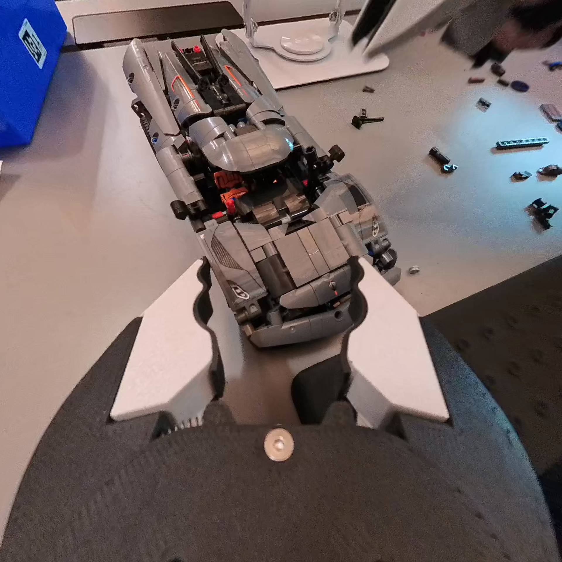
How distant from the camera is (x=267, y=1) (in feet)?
1.394

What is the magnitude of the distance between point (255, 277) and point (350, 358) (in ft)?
0.269

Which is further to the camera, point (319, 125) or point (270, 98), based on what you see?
point (319, 125)

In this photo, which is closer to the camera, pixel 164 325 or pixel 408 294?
pixel 164 325

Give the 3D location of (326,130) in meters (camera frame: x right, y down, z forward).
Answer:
(0.054, -0.176, 0.276)

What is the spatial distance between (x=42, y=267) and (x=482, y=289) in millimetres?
358

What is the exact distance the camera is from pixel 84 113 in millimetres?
272

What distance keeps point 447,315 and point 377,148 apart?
0.655 feet

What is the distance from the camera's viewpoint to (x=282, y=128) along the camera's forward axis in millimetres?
164

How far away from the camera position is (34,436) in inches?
5.54

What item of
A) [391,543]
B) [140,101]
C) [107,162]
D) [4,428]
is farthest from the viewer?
[107,162]

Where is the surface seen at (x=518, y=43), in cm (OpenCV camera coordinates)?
(15.2, -15.3, 15.1)

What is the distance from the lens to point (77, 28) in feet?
1.163

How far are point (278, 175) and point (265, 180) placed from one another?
1.0 cm

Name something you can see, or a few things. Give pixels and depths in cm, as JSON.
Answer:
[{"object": "blue box", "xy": [21, 76], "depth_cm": 24.4}, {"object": "lego car", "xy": [258, 188], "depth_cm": 16.2}, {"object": "grey table", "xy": [76, 243], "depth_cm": 19.8}]

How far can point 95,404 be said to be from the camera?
2.37 inches

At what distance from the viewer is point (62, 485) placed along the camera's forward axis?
47mm

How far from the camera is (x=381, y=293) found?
99 millimetres
